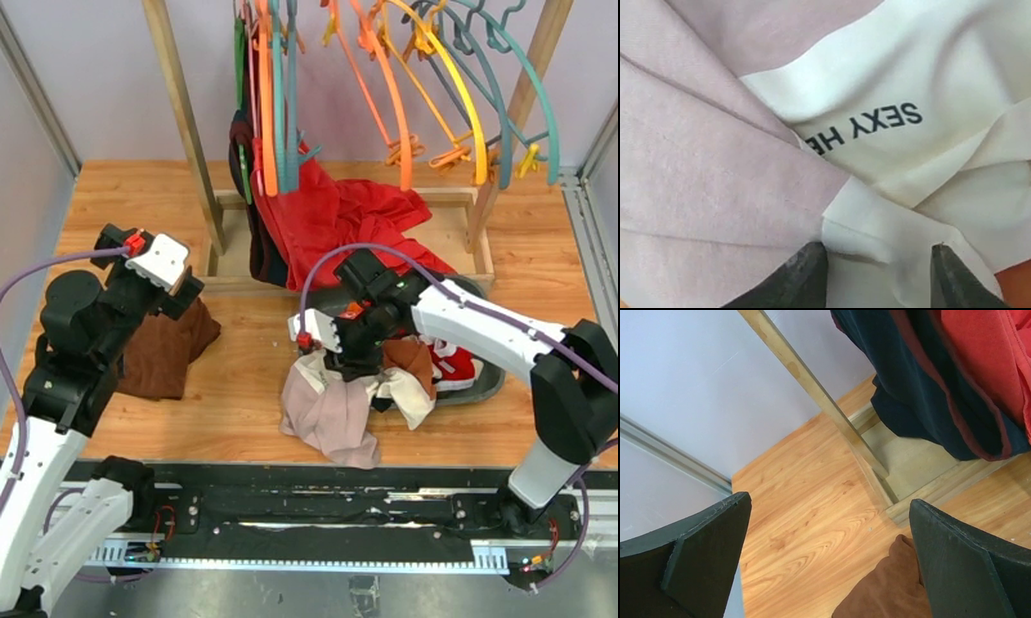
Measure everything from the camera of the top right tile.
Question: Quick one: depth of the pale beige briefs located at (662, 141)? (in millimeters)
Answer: 146

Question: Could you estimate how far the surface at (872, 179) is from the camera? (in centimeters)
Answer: 14.4

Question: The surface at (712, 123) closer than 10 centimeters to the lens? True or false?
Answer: False

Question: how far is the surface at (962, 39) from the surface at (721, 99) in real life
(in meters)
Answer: 0.063

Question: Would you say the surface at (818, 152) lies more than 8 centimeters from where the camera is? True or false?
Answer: True

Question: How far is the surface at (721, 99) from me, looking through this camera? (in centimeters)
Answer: 14.4

